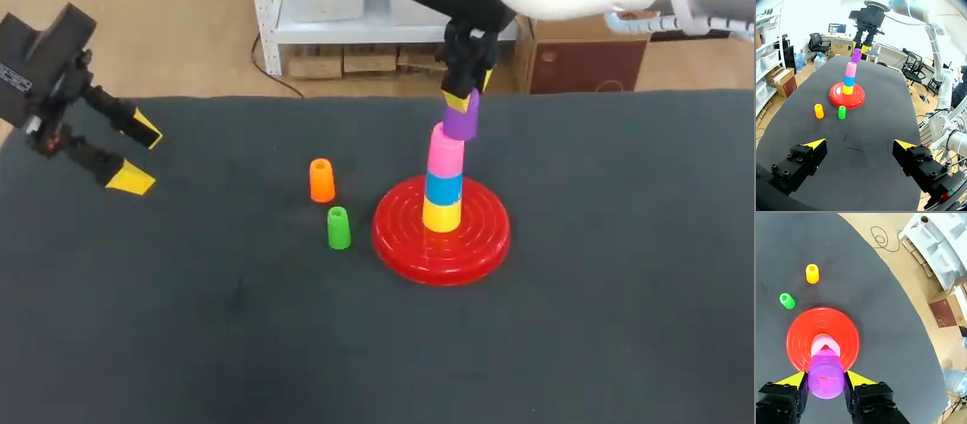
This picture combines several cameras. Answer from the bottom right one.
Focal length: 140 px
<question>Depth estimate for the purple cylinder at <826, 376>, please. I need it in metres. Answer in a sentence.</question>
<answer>The camera is separated from the purple cylinder at <826, 376> by 0.113 m.</answer>
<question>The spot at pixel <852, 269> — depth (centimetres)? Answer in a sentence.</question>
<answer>The spot at pixel <852, 269> appears at a camera distance of 35.9 cm.</answer>
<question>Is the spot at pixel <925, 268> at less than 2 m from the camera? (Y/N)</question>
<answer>Y</answer>
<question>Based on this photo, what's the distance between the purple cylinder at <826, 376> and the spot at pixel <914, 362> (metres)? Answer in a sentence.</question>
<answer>Between the purple cylinder at <826, 376> and the spot at pixel <914, 362>, the distance is 0.342 m.</answer>
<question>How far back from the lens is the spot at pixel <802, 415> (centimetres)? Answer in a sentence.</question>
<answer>In camera coordinates, the spot at pixel <802, 415> has a depth of 27.1 cm.</answer>
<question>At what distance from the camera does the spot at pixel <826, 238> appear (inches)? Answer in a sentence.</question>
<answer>Relative to the camera, the spot at pixel <826, 238> sits at a depth of 13.9 in.</answer>
